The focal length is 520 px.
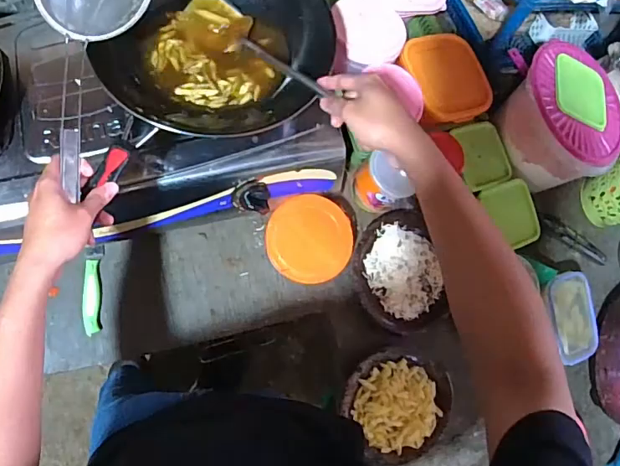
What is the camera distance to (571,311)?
0.879 meters

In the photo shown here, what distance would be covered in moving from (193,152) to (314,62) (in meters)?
0.201

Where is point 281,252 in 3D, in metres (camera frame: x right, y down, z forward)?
(-0.040, 0.027, 0.717)

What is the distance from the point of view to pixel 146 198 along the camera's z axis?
672 millimetres

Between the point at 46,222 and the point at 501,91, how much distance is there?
0.849 m

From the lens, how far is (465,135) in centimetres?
84.0

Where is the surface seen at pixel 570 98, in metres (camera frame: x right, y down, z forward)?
(0.429, -0.208, 0.728)

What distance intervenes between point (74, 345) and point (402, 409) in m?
0.506

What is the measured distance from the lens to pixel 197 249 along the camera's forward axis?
757 millimetres

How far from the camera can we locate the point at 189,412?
0.567 metres

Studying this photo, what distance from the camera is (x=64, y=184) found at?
0.460 m

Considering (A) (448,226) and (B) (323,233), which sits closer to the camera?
(A) (448,226)

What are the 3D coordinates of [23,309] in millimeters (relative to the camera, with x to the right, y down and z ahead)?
(-239, 66, 382)

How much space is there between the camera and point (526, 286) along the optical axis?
0.397 meters

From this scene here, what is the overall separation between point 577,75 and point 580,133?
95mm

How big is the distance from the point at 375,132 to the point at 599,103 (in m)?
0.517

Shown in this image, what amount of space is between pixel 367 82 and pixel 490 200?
0.406 meters

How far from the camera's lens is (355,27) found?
2.537 feet

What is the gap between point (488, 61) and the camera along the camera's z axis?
92.0 centimetres
